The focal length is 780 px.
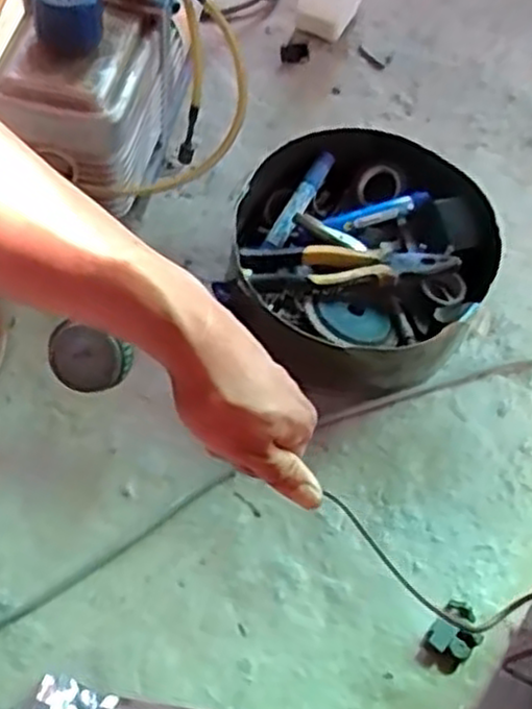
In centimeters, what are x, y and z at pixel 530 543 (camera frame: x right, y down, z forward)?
(22.4, 16.3, 66.5)

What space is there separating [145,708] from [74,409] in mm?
260

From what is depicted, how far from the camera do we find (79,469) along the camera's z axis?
66.8 cm

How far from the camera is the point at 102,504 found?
652mm

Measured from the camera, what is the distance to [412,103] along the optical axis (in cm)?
92.9

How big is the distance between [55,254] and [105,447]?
33.9cm

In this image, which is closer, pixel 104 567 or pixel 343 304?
pixel 104 567

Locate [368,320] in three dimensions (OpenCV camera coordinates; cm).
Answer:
(9.1, -2.9, 70.3)

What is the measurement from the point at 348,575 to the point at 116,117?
0.422 meters

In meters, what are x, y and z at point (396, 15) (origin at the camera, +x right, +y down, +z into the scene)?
(0.167, -0.437, 1.033)

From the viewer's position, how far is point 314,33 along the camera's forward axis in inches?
38.55

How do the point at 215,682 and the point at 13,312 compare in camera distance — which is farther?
the point at 13,312

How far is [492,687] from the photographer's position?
60.0 centimetres

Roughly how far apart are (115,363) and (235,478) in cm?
14.3

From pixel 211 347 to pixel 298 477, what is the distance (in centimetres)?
10.0

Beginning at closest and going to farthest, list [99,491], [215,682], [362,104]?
[215,682], [99,491], [362,104]

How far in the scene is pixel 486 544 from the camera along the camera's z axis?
26.13 inches

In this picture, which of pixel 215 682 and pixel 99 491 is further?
pixel 99 491

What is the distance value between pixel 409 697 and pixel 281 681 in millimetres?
100

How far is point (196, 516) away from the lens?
2.115 feet

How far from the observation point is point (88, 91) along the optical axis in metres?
0.647

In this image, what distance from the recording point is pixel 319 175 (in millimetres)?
763

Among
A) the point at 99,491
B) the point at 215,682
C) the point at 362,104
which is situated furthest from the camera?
the point at 362,104
